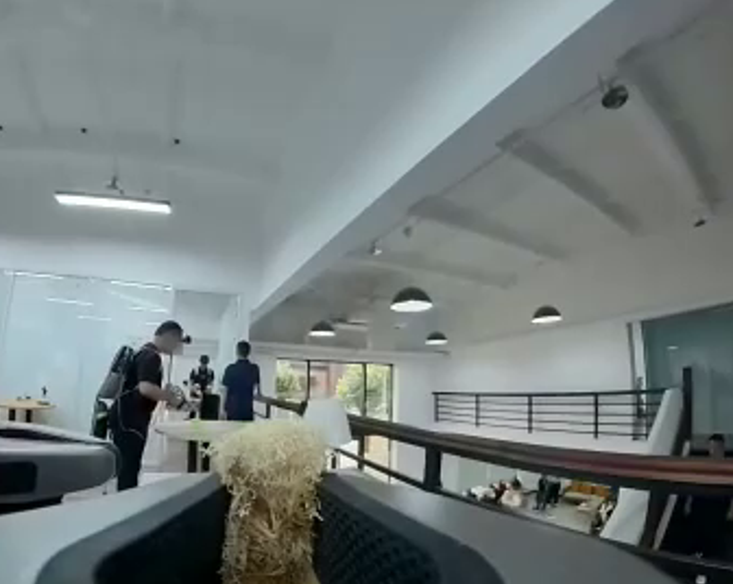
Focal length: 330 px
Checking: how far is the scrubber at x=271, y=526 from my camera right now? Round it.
Around 0.08 m.
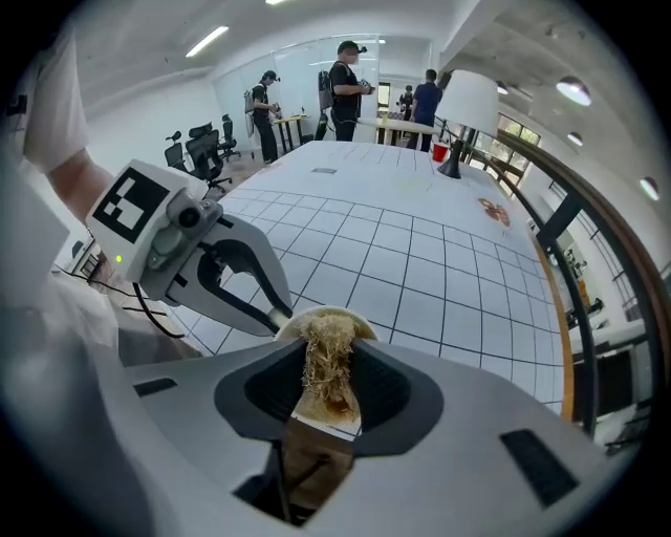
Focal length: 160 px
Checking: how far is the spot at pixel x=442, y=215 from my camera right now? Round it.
Around 0.33 m.
